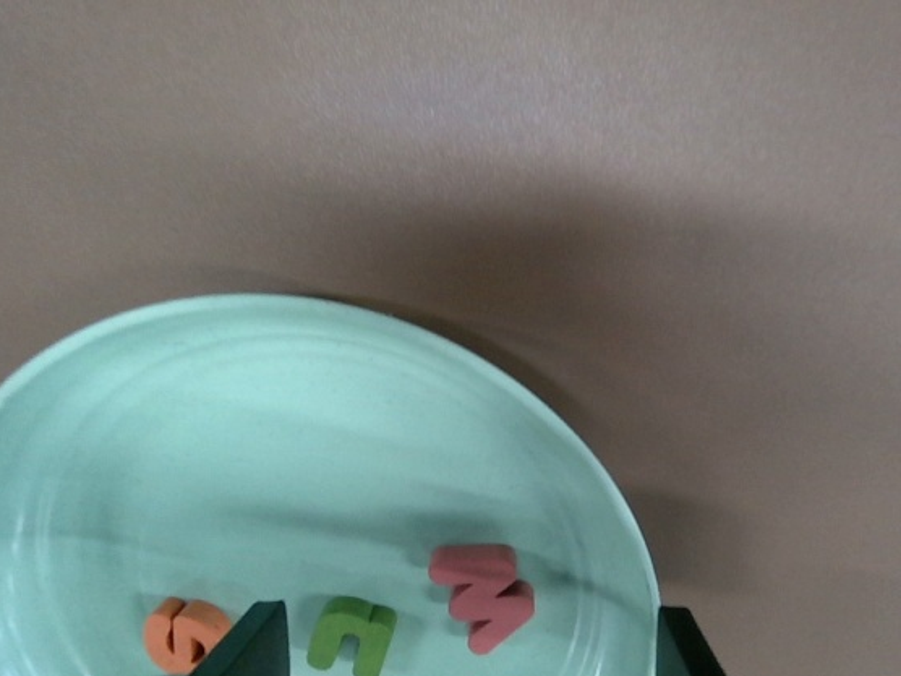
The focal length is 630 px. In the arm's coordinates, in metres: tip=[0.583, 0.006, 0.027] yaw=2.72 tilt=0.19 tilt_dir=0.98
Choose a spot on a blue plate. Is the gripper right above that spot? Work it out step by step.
Blue plate: at (232, 449)
Spot straight below the gripper: (483, 575)
Error right in the image ≈ -0.071 m
Error up in the image ≈ 0.037 m
Image right, in the arm's axes = (cos(yaw), sin(yaw)) = (cos(2.72), sin(2.72)) = (-0.912, 0.409)
Image up, in the arm's axes = (-sin(yaw), cos(yaw)) = (-0.409, -0.912)
Move = error right × image right + error up × image up = -0.071 × (-0.912, 0.409) + 0.037 × (-0.409, -0.912) = (0.050, -0.063) m
Goal = tip + move = (0.583, 0.006) + (0.050, -0.063) = (0.633, -0.057) m
Length of the move = √(0.050² + (-0.063)²) = 0.080 m
Lined up (within 0.02 m)? 0.080 ≥ 0.02, so no
